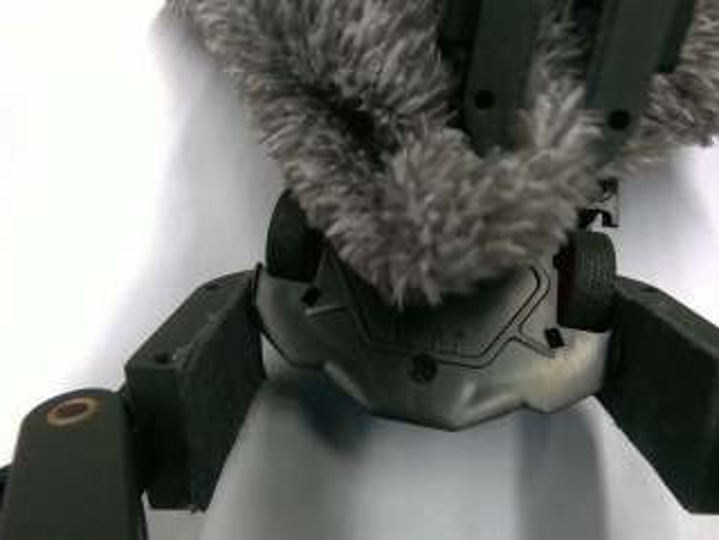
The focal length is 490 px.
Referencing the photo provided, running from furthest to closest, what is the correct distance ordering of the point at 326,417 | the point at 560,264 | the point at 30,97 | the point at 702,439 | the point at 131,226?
1. the point at 30,97
2. the point at 131,226
3. the point at 326,417
4. the point at 560,264
5. the point at 702,439

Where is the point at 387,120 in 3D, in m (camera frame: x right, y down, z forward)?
(0.005, -0.024, 0.077)

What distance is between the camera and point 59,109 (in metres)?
0.151

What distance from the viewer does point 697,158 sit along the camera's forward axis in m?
0.147

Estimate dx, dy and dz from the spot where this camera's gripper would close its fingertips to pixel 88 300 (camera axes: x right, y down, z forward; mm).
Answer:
(-78, 0, 5)

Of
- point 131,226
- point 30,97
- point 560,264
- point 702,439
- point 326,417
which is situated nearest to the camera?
point 702,439

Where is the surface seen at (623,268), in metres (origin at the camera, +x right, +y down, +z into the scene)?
(0.069, 0.000, 0.124)

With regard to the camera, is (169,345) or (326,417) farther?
(326,417)

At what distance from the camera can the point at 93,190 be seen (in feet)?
0.443

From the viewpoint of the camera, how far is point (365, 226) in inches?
2.91

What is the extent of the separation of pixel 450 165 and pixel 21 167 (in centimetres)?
12.9

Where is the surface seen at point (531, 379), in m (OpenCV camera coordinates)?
(0.026, 0.017, 0.074)

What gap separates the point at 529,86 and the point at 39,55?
167 mm

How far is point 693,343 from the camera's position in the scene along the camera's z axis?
6.2 cm

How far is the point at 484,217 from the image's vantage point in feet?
0.207

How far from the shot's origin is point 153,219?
0.427ft

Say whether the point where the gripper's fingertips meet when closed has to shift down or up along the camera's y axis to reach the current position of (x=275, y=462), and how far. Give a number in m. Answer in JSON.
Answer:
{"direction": "down", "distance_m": 0.031}

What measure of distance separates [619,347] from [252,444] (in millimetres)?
72

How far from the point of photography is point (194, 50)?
0.168m

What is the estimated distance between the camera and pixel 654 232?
0.131m

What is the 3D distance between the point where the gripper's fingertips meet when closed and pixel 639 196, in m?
0.077

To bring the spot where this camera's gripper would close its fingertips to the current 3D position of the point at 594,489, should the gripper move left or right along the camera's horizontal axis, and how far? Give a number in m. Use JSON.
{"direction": "right", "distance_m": 0.034}

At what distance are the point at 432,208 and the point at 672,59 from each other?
0.045 m

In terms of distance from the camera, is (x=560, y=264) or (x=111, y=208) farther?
(x=111, y=208)

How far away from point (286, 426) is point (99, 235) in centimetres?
7.0

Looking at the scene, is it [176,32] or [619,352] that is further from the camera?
[176,32]
